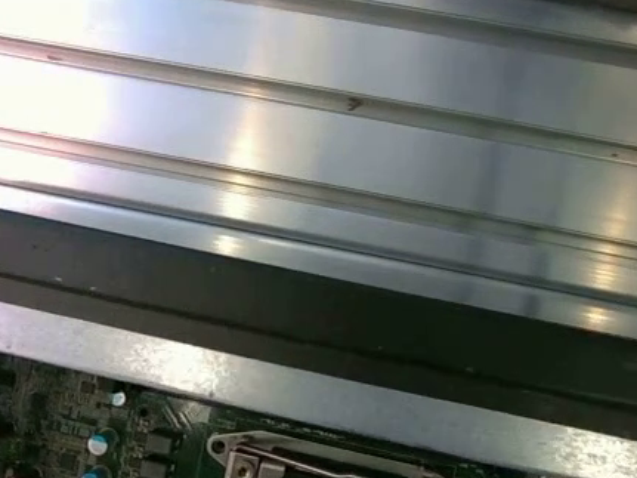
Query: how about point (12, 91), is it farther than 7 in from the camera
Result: Yes
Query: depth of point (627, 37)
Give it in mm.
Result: About 243 mm
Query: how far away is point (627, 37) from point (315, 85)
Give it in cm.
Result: About 13.1 cm
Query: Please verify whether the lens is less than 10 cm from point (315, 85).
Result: No
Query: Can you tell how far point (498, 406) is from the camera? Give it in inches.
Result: About 2.8 in
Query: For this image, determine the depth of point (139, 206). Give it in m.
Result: About 0.260 m
